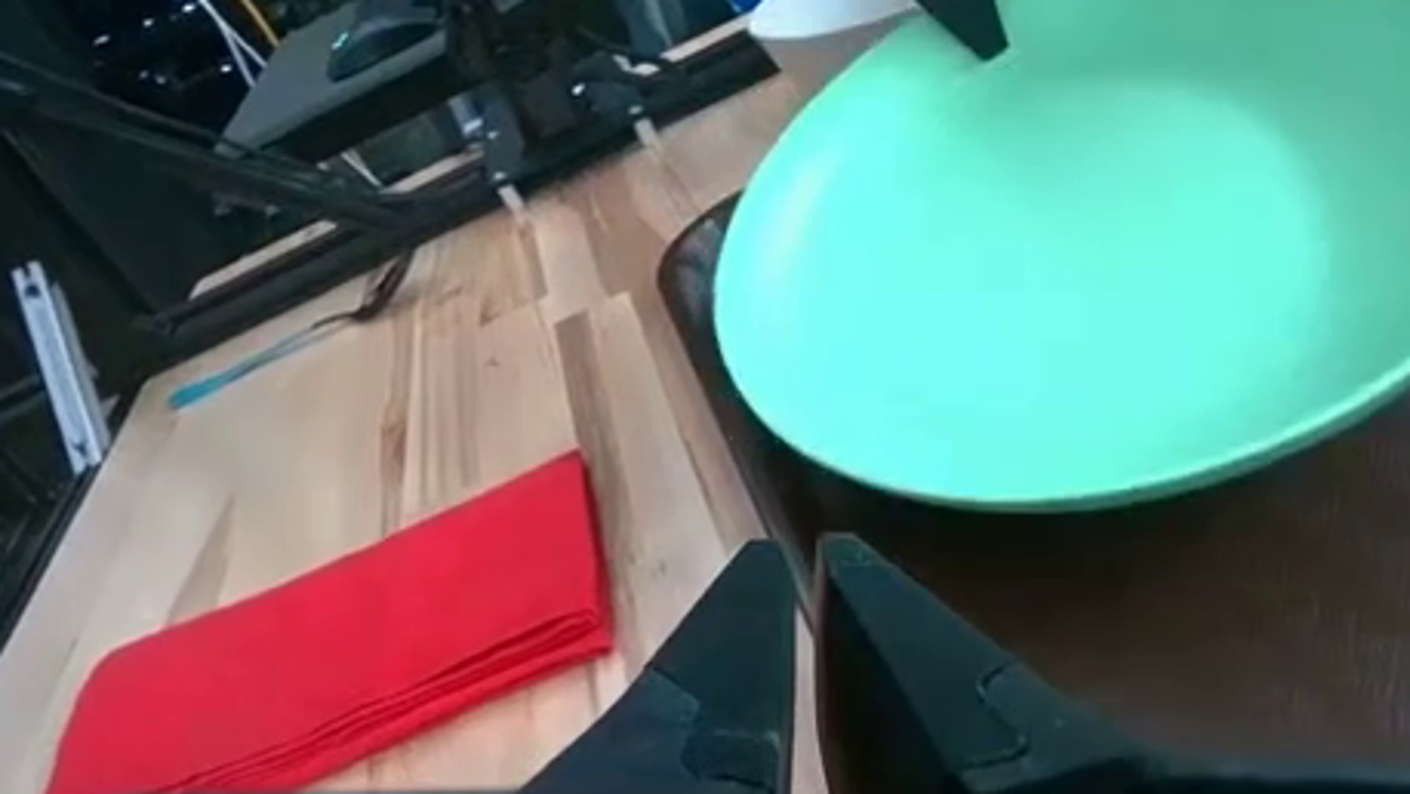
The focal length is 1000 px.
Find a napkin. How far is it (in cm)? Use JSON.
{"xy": [272, 690], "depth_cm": 37.5}
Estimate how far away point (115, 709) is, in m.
0.396
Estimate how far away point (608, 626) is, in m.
0.340
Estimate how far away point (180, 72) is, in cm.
327.9
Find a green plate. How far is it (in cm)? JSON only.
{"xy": [1115, 250], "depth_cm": 33.8}
